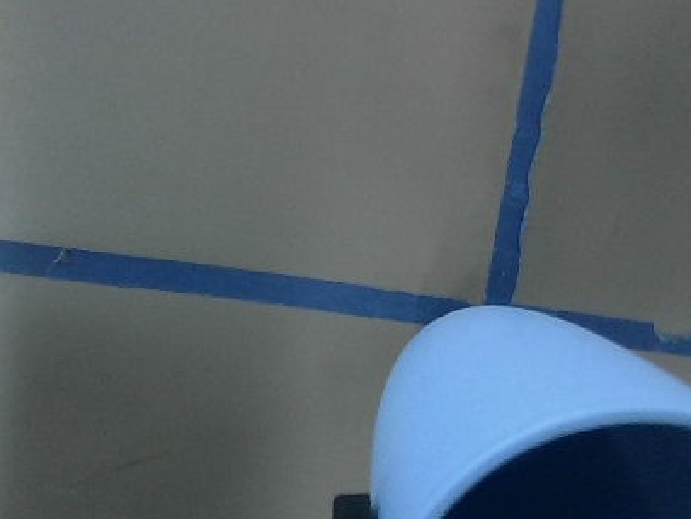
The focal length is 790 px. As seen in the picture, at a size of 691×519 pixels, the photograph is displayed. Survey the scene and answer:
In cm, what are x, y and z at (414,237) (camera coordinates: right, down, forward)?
(2.2, -0.7, 25.5)

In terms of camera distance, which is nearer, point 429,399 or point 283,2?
point 429,399

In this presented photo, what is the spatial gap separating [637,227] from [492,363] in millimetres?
98

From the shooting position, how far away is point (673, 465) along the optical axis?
0.203m

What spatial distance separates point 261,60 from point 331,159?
0.037 m

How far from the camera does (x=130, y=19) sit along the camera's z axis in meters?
0.238

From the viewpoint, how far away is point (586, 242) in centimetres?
26.3

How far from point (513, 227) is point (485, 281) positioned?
0.065 feet

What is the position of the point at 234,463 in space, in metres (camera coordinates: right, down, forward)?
(-0.036, 0.066, 0.254)

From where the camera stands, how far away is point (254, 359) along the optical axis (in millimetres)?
252

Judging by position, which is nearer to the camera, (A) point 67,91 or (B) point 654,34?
(A) point 67,91

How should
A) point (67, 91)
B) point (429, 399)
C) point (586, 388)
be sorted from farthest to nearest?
point (67, 91)
point (429, 399)
point (586, 388)

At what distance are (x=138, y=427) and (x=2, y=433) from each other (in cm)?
4.2

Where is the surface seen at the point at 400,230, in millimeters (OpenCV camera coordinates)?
(18, -9, 254)

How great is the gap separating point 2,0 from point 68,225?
6.9cm

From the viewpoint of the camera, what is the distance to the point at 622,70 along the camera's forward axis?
0.851 ft

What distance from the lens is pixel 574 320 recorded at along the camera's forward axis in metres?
0.265

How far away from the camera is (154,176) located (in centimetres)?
24.3

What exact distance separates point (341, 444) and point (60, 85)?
0.471 feet

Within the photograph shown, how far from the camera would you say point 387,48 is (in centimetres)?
24.9

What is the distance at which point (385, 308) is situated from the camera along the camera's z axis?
25.6cm

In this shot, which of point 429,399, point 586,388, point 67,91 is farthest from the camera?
point 67,91
